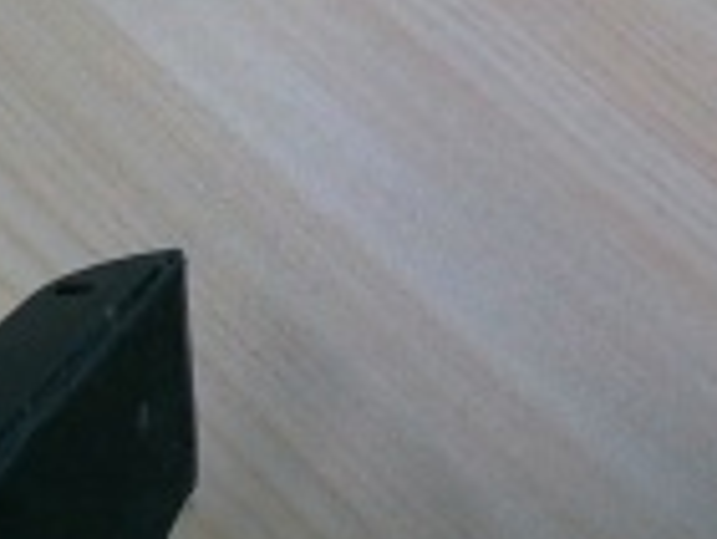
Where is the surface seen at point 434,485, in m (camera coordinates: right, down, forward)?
(0.009, 0.024, 0.125)

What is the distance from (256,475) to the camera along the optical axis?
12.7cm

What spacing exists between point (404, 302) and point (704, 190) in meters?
0.042

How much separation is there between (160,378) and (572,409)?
0.057 metres

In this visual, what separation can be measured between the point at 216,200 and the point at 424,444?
0.041m

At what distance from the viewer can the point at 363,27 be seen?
0.153 meters

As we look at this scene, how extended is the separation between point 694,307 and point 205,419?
60 mm

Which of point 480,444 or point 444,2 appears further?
point 444,2

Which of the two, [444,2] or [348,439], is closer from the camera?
[348,439]

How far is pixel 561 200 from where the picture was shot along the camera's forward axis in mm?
140

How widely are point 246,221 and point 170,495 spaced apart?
0.180 ft

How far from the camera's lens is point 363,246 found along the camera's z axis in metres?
0.139

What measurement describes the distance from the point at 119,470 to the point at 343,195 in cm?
6.6

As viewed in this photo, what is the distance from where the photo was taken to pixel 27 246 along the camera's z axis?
14.0 cm

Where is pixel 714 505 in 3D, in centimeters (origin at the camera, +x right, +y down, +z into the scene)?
(4.1, 2.7, 12.3)

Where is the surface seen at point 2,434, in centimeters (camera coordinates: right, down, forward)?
(-2.1, 1.0, 6.9)

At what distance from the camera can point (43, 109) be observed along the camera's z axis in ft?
0.488

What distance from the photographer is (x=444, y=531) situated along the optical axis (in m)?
0.123

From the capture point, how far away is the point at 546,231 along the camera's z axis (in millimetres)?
139

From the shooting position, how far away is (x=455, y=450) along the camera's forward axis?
127 mm
